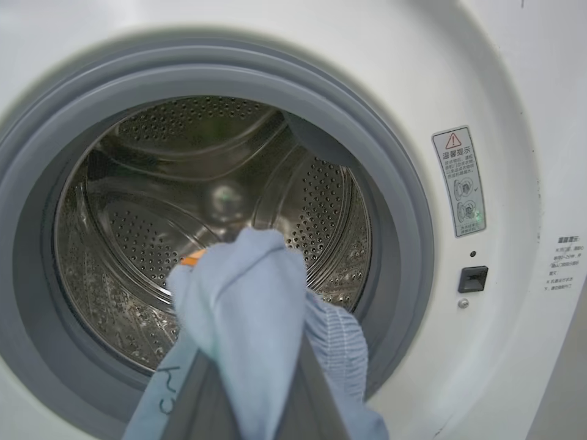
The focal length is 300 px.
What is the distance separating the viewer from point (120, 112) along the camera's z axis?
6.42 inches

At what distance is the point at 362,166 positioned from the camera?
207 millimetres

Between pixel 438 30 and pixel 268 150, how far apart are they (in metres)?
0.33

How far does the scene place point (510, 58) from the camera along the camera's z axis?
181mm

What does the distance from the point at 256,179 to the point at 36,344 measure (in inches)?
14.29

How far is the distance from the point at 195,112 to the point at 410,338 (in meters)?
0.38

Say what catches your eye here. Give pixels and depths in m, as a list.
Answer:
- grey gasket (398, 201): 0.214 m

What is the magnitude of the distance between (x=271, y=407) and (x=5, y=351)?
0.813 feet

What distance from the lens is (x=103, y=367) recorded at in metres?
0.27

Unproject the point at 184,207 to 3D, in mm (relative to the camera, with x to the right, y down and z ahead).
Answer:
(-187, -21, 502)

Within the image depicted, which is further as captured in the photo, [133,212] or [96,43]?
[133,212]

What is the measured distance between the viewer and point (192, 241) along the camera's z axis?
0.54 meters

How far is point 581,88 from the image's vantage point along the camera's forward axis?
7.72 inches

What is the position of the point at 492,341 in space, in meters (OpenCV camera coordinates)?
(0.167, 0.103, 0.266)

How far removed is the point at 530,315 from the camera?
253 mm

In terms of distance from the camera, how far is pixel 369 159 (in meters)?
0.20

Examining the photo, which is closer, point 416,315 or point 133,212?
point 416,315

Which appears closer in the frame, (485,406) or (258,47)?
(258,47)
